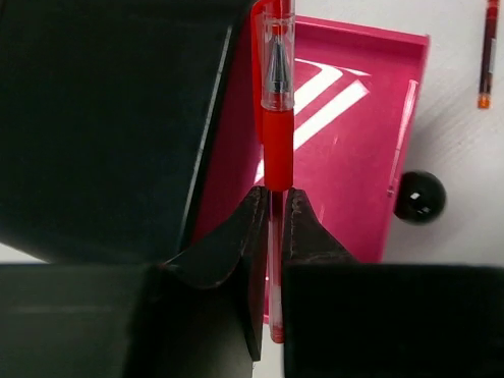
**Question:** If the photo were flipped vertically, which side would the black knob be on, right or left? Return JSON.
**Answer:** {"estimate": "right"}

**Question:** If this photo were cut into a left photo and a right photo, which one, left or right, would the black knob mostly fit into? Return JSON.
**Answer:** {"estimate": "right"}

